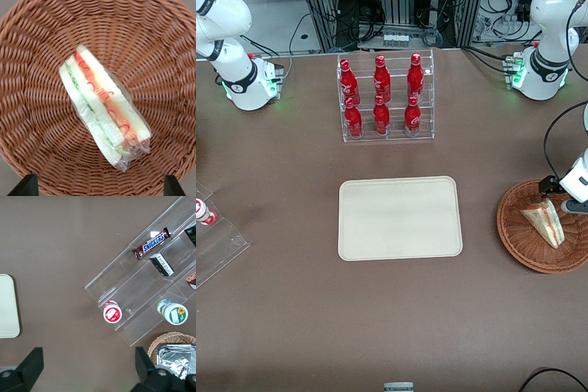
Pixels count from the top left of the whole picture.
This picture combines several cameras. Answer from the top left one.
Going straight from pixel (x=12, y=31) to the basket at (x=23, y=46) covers 2.5 cm.
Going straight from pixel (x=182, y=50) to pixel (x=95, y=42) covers 11.3 cm.
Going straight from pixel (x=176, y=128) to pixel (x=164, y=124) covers 1.7 cm.
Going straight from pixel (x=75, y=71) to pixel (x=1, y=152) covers 14.5 cm.
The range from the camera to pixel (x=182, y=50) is 26.5 cm.
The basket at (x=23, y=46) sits 28.5 cm from the camera.
